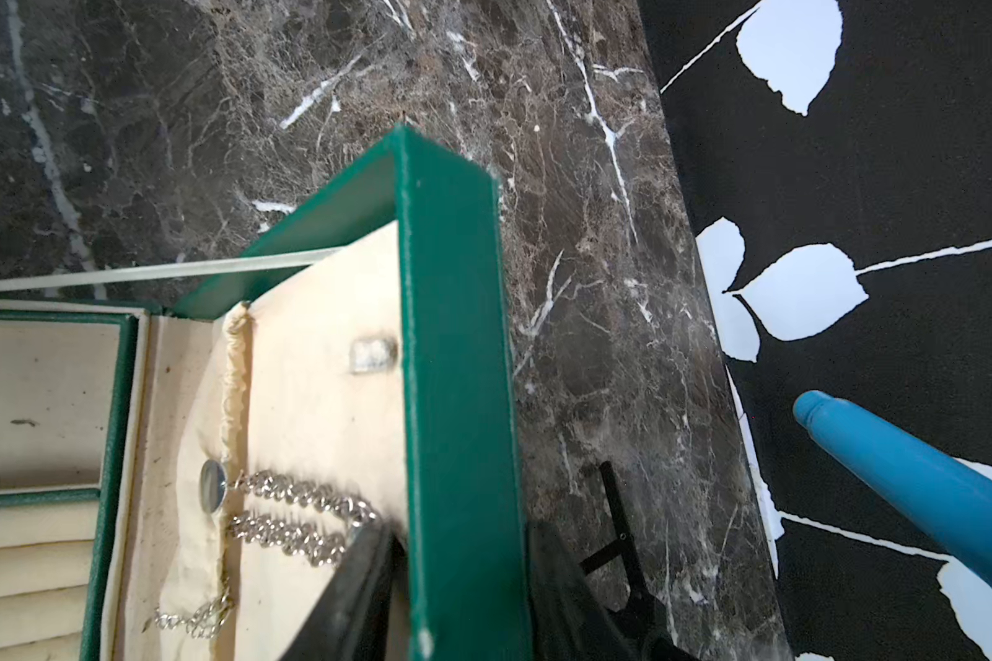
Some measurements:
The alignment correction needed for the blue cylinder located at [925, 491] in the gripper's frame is 20.4 cm to the right and 6.2 cm down.
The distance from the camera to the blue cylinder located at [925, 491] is 18.0 cm.
